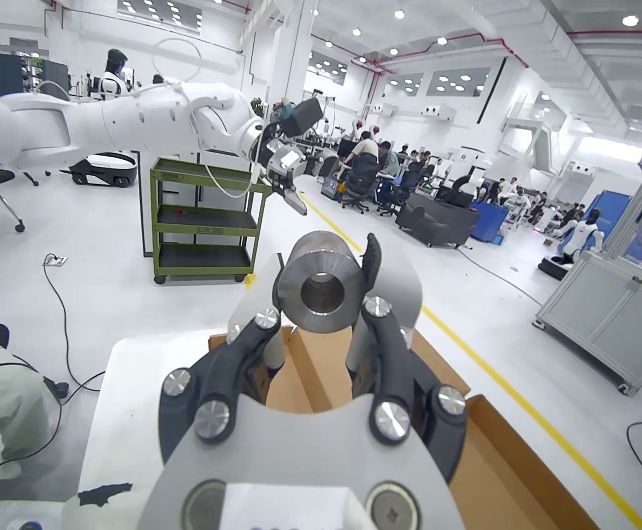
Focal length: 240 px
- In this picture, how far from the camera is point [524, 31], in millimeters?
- Roughly 2765 millimeters from the viewpoint.
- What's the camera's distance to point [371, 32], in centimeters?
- Point [371, 32] sits about 484.7 centimeters away.
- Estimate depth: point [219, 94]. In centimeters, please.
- I'd estimate 38.9 centimeters.
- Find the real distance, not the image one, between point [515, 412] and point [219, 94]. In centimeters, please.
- Just about 194.6 centimeters.
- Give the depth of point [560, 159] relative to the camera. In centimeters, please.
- Estimated at 421.2 centimeters.
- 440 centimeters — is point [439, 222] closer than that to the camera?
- Yes.
